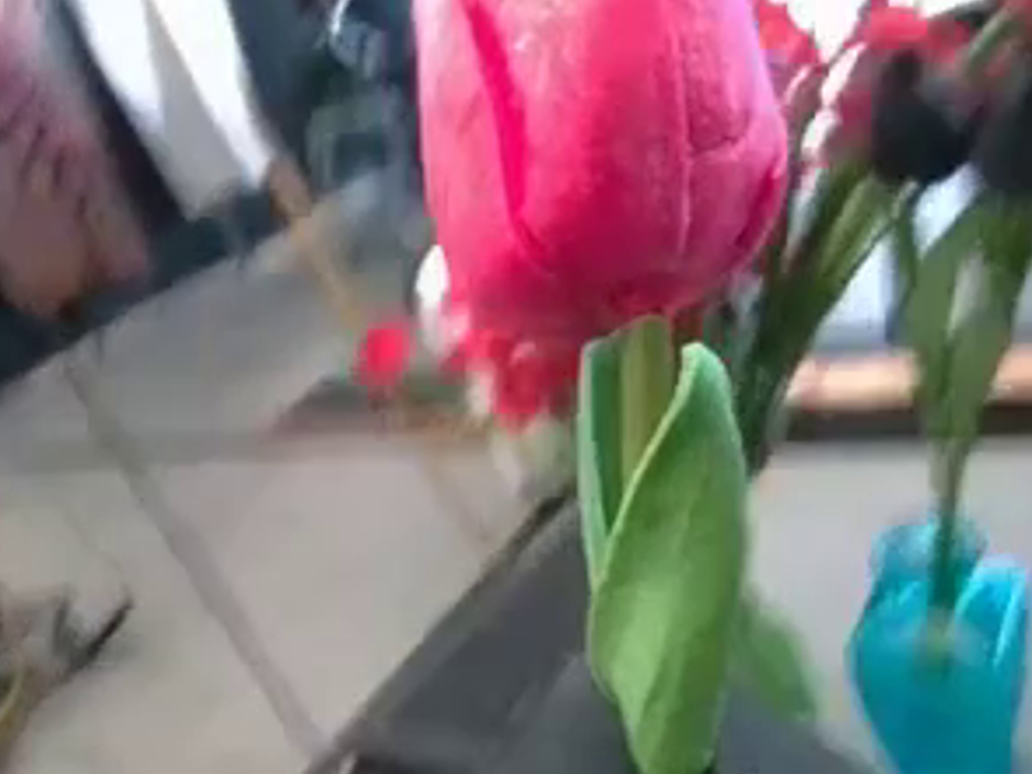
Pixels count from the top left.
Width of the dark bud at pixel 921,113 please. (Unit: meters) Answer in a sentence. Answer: Edge to edge, the dark bud at pixel 921,113 spans 0.027 m.
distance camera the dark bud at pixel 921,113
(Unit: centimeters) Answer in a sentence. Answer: The depth of the dark bud at pixel 921,113 is 32.3 cm.
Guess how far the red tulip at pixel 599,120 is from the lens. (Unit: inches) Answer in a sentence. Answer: The camera is separated from the red tulip at pixel 599,120 by 3.3 in.
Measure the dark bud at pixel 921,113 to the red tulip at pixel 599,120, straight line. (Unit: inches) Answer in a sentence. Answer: Measured point to point, the dark bud at pixel 921,113 and the red tulip at pixel 599,120 are 10.9 in apart.
